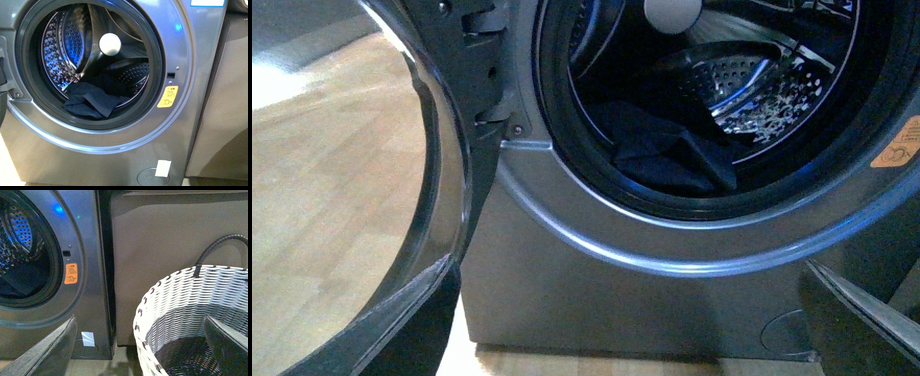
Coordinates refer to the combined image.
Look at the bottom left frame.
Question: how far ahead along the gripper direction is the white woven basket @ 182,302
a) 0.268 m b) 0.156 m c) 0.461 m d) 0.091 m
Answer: a)

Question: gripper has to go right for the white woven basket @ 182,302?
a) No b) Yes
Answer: b)

